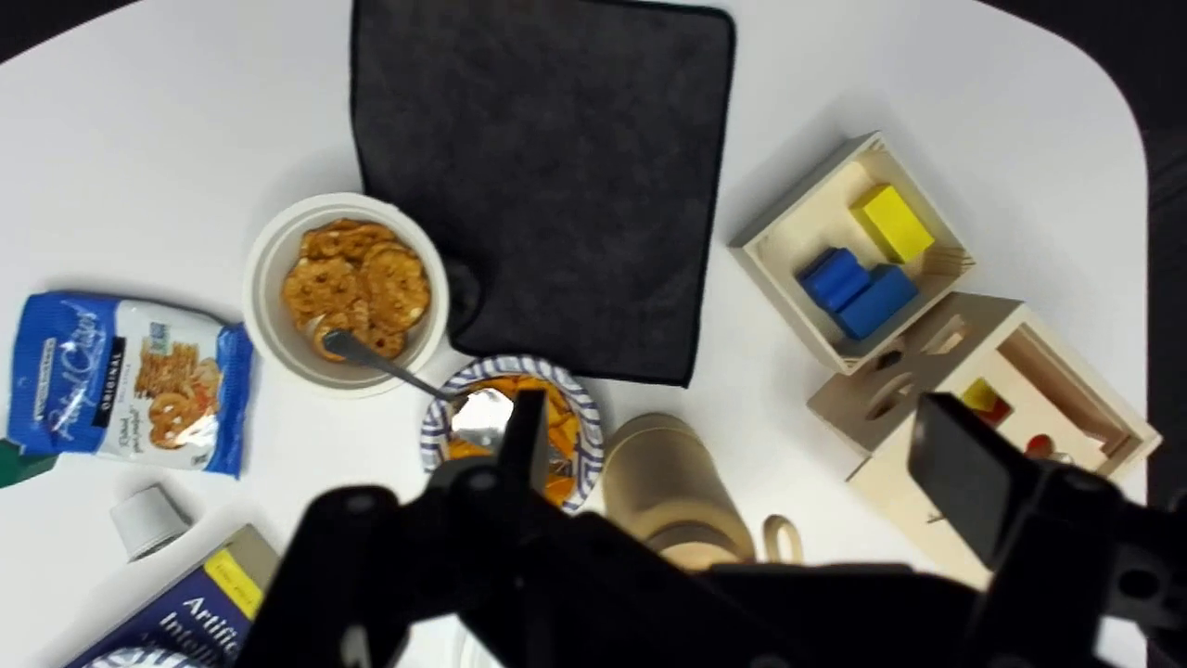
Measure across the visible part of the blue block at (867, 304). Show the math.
True size ≈ 6.5 cm
Edges: (841, 327), (904, 274)
Size in the image = √((904 - 841)² + (327 - 274)²) = 82 px
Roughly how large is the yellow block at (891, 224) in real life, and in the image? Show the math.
True size ≈ 6.5 cm
Edges: (866, 192), (916, 255)
Size in the image = √((916 - 866)² + (255 - 192)²) = 80 px
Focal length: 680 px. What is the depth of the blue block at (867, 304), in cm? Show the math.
Distance = focal length · true size / size in the image = 680 · 6.5 / 82 = 53.9 cm
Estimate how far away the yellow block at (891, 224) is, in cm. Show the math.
Distance = focal length · true size / size in the image = 680 · 6.5 / 80 = 55.2 cm
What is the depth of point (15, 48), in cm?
56.0
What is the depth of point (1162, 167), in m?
1.306
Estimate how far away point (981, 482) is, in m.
0.131
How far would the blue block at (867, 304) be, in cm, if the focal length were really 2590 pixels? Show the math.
Distance = focal length · true size / size in the image = 2590 · 6.5 / 82 = 205.3 cm
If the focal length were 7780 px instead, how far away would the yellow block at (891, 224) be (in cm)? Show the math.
Distance = focal length · true size / size in the image = 7780 · 6.5 / 80 = 632.1 cm
